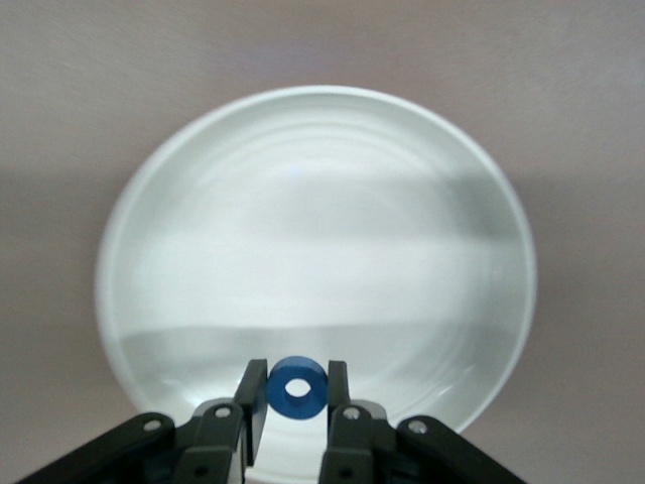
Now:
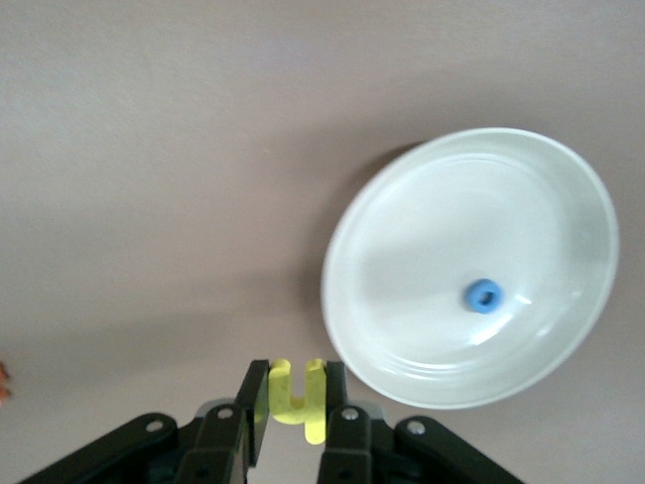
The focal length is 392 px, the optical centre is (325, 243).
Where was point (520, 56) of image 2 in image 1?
[443, 17]
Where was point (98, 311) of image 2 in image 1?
out of view
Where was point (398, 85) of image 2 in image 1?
[268, 15]
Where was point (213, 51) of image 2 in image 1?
out of view
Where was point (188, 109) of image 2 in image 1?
out of view
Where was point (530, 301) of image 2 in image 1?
[414, 358]
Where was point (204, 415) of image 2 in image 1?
on the gripper
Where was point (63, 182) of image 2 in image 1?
out of view
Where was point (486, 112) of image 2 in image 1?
[387, 83]
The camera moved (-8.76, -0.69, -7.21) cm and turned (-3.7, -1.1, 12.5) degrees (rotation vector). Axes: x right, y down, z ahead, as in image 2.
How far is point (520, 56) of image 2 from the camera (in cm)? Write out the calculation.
Same point in image 1: (443, 17)
Lens distortion: small
Without the rotation = (443, 17) rotated by (3.7, 1.1, -12.5) degrees = (399, -42)
Shift in x = 399 - 520 = -121 px
Pixels from centre = 399 - 325 = 74 px
Depth = (focal length * move right - pixels from centre * move ahead) / shift = (392 * (-8.76) - 74 * (-7.21)) / (-121) = (-3433.92 - (-533.54)) / (-121) = -2900.38 / (-121) = 24.0 cm
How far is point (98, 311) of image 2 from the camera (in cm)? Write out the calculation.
Same point in image 1: out of view, so can't triangulate
Depth ~ 25.8 cm
